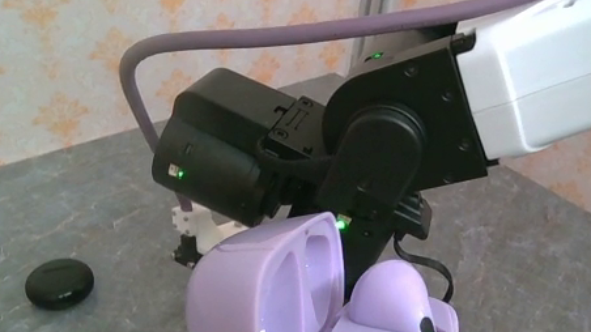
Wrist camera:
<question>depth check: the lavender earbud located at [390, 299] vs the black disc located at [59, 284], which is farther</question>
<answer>black disc</answer>
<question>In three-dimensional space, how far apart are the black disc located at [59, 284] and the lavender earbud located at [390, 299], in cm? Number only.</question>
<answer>42.4</answer>
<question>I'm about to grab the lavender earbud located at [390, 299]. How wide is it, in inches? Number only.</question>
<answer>0.5</answer>
